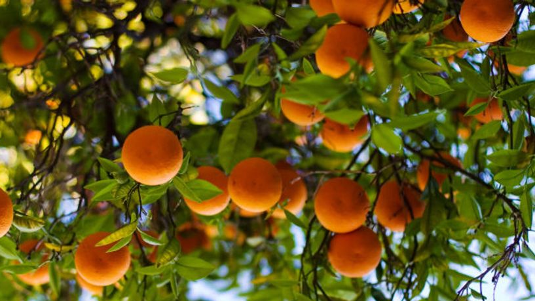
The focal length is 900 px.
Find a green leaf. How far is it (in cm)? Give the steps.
Location: (237, 143)
Edges: (222, 168), (250, 119)
Size in the image = √((250 − 222)² + (168 − 119)²) = 56 px
True size ≈ 7.3 cm
Distance = focal length × true size / size in the image = 900 × 7.3 / 56 = 117.3 cm
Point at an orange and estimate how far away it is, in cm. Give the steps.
Location: (152, 155)
Edges: (122, 150), (182, 160)
Size in the image = √((182 − 122)² + (160 − 150)²) = 61 px
True size ≈ 6.8 cm
Distance = focal length × true size / size in the image = 900 × 6.8 / 61 = 100.3 cm
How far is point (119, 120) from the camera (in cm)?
132.7
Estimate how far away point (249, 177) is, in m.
1.117
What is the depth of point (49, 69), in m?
1.412
